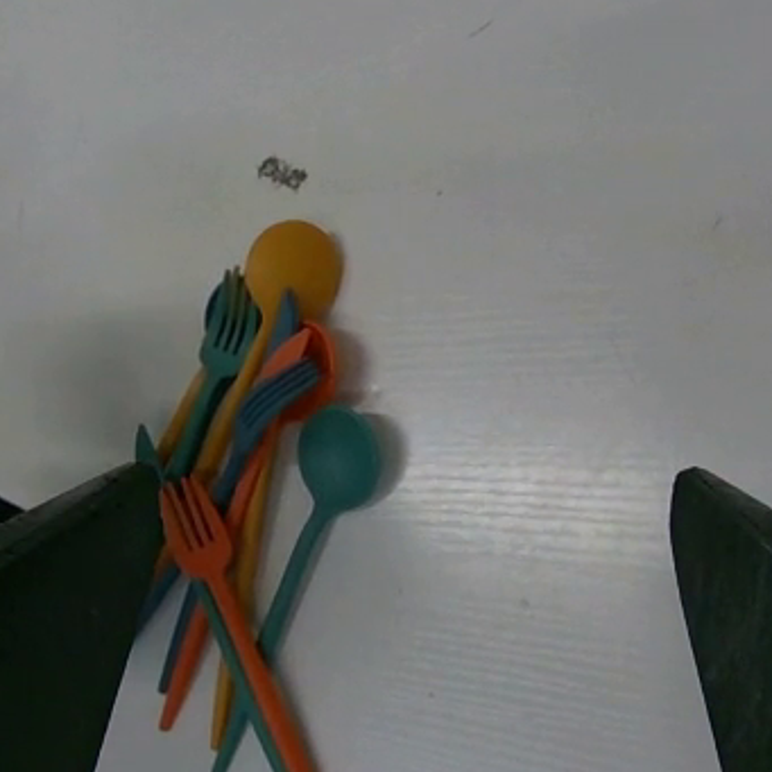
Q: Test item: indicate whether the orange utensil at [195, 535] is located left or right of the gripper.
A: For the orange utensil at [195, 535], it's left.
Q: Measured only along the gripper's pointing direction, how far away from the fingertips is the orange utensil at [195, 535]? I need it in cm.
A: Around 10.6 cm forward.
